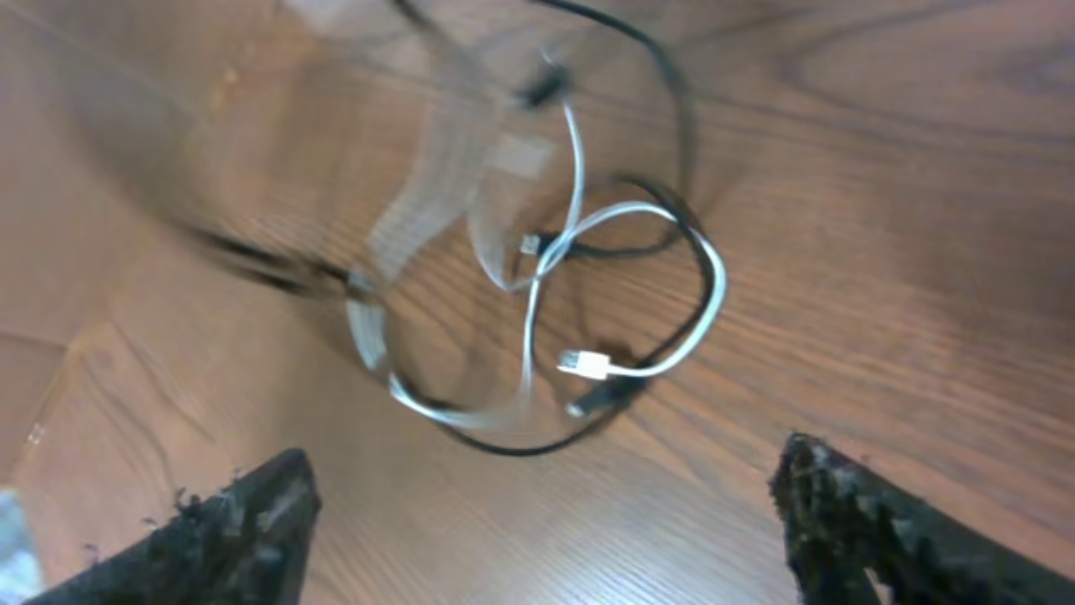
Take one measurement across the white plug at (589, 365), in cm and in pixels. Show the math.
True span ≈ 3.2 cm
Opposite edges: (558, 365), (608, 365)
Span in the image = 608 - 558 = 50 px
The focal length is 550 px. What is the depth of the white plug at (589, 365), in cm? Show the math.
Depth = focal length · true span / span in the image = 550 · 3.2 / 50 = 35.2 cm
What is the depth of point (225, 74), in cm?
80.9
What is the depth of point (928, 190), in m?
0.262
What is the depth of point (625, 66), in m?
0.395
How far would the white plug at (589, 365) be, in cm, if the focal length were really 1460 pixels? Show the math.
Depth = focal length · true span / span in the image = 1460 · 3.2 / 50 = 93.4 cm
